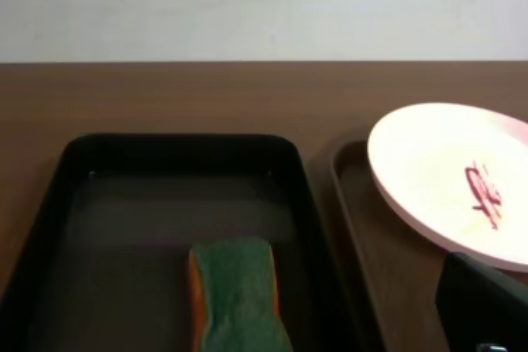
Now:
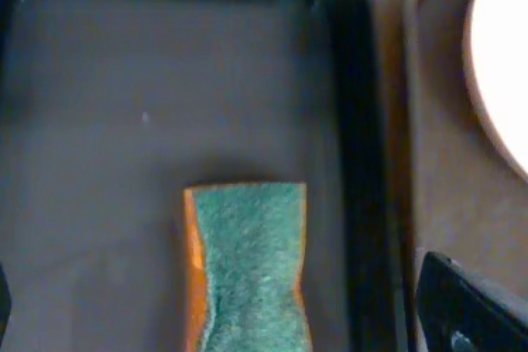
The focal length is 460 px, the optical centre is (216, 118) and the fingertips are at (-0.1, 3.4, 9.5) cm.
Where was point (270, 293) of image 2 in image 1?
[252, 300]
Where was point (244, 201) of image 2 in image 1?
[229, 247]
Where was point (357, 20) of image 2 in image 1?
[291, 160]
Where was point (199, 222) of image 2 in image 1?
[198, 261]
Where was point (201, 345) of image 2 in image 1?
[202, 336]
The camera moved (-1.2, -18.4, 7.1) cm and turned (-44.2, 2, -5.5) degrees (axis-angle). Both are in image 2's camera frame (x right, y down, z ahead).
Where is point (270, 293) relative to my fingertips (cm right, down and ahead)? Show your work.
Match in image 1: (252, 300)
Lens distortion: small
Corrected for the turn = (252, 300) rotated by (44.2, -2, 5.5) degrees = (236, -71)
Shift in y = -71 − 293 = -364 px
Pixels from centre = -71 − 118 = -189 px
Depth = (focal length × move down − pixels from centre × move ahead) ÷ shift = (460 × (-18.4) − (-189) × 7.1) ÷ (-364) = (-8464 − (-1341.9)) ÷ (-364) = -7122.1 ÷ (-364) = 19.6 cm
Right of the camera = (x − centre x) × depth ÷ focal length = (270 − 216) × 19.6 ÷ 460 = 2.3 cm
Down from the camera = (y − centre y) × depth ÷ focal length = (293 − 118) × 19.6 ÷ 460 = 7.5 cm
Offset = (right, down, depth) − fingertips = (2.3, 7.5, 19.6) − (-0.1, 3.4, 9.5) = (2.4, 4.1, 10.1) cm
Is that point where the fingertips would close? no
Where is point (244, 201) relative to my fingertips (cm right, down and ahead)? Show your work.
Match in image 1: (229, 247)
Lens distortion: small
Corrected for the turn = (229, 247) rotated by (44.2, -2, 5.5) degrees = (218, -132)
Shift in y = -132 − 201 = -333 px
Pixels from centre = -132 − 118 = -250 px
Depth = (focal length × move down − pixels from centre × move ahead) ÷ shift = (460 × (-18.4) − (-250) × 7.1) ÷ (-333) = (-8464 − (-1775)) ÷ (-333) = -6689 ÷ (-333) = 20.1 cm
Right of the camera = (x − centre x) × depth ÷ focal length = (244 − 216) × 20.1 ÷ 460 = 1.2 cm
Down from the camera = (y − centre y) × depth ÷ focal length = (201 − 118) × 20.1 ÷ 460 = 3.6 cm
Offset = (right, down, depth) − fingertips = (1.2, 3.6, 20.1) − (-0.1, 3.4, 9.5) = (1.3, 0.2, 10.6) cm
Is that point where the fingertips would close? no
